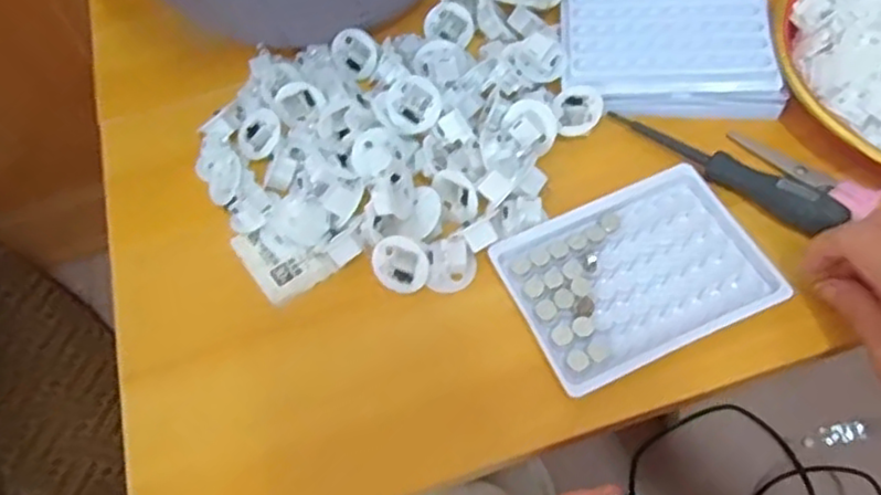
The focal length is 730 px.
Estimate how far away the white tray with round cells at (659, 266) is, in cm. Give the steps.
Edges: (527, 324), (741, 225)
True span across the view ≈ 12.7 cm
Span in pixels = sqrt((741 - 527)^2 + (324 - 225)^2) = 236 px
Depth = focal length * true span / span in pixels = 730 * 12.7 / 236 = 39.3 cm
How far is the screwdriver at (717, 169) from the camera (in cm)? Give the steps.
Edges: (608, 115), (851, 217)
True span across the view ≈ 15.2 cm
Span in pixels = sqrt((851 - 608)^2 + (217 - 115)^2) = 264 px
Depth = focal length * true span / span in pixels = 730 * 15.2 / 264 = 42.0 cm
